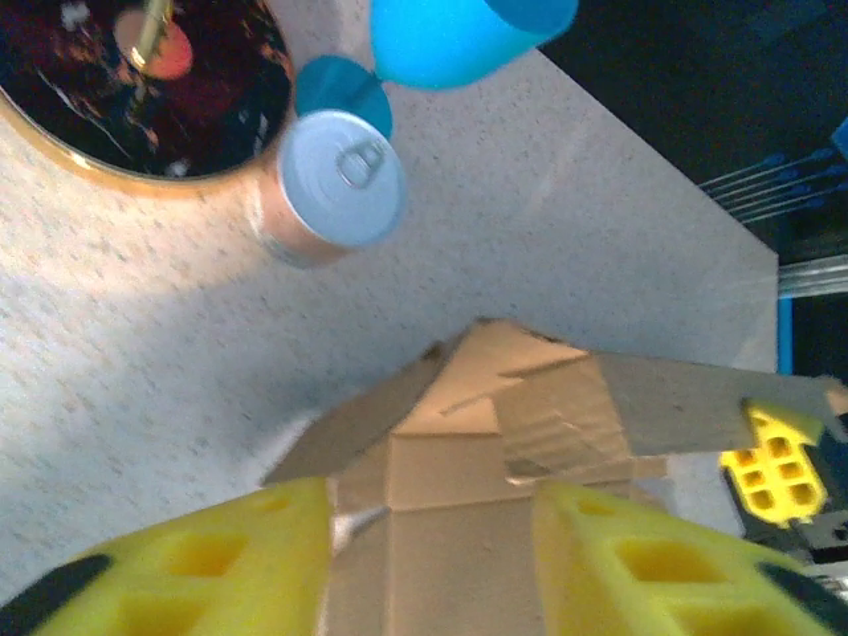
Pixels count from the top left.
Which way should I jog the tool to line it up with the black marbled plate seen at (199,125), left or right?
Left
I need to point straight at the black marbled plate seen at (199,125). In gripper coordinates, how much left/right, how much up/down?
Left 12.7 cm; up 4.0 cm
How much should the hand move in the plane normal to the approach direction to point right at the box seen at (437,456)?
Right 0.5 cm; down 17.4 cm
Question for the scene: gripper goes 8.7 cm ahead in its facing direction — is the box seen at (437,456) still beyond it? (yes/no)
Yes
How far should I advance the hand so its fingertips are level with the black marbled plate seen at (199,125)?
22.4 cm
